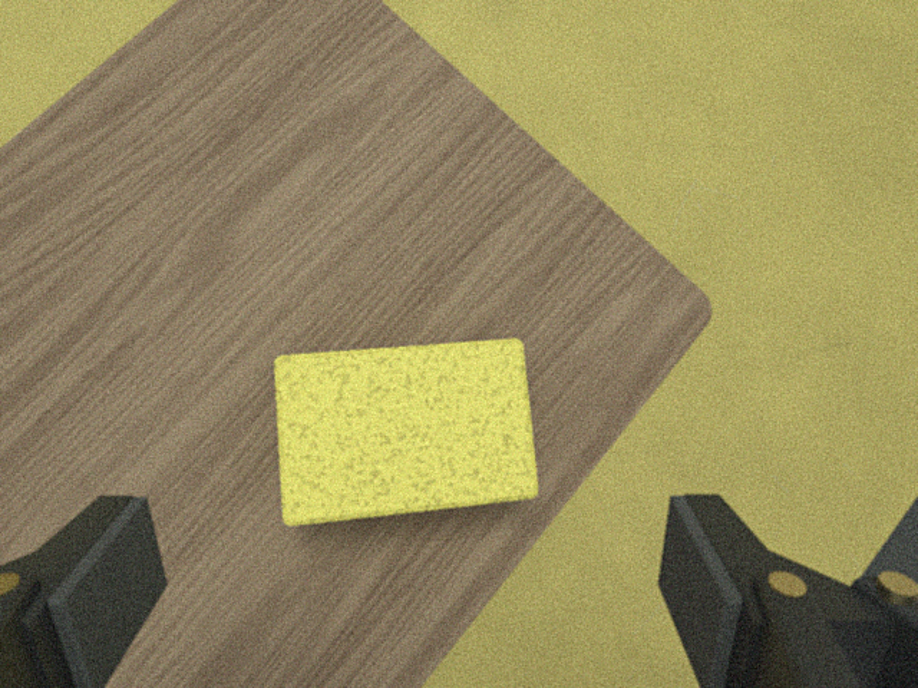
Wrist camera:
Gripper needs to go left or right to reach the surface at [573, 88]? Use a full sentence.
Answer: Horizontally, the surface at [573, 88] is offset from the gripper to the right.
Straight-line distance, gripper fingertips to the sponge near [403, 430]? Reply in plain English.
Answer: Straight-line range from the fingertips to the sponge near [403, 430]: 11.3 cm.
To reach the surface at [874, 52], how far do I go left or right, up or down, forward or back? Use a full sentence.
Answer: For the jaws to reach the surface at [874, 52], they need to travel 23.1 cm right, 10.1 cm up and 27.1 cm forward.
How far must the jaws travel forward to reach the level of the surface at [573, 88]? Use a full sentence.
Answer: To be level with the surface at [573, 88], the gripper must still advance 23.2 cm.
